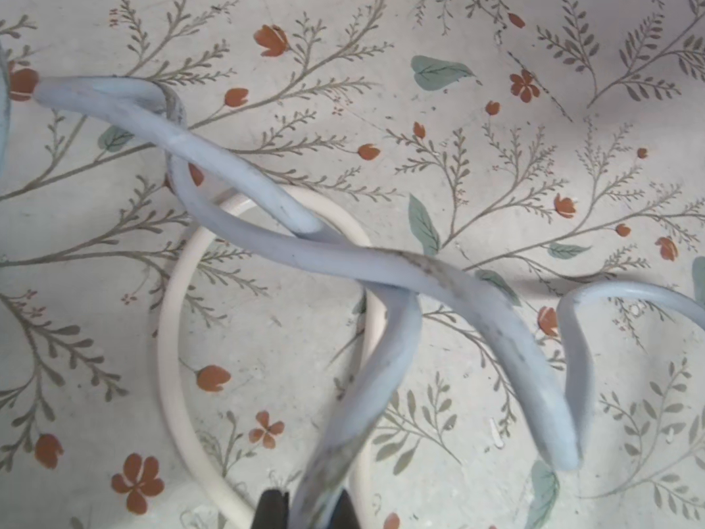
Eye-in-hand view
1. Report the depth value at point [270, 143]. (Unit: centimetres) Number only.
17.8
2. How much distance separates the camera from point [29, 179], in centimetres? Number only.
15.1
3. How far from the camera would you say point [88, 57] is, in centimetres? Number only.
16.7
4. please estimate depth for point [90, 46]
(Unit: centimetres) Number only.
16.8
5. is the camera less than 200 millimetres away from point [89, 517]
yes
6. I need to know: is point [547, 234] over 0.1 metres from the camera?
yes
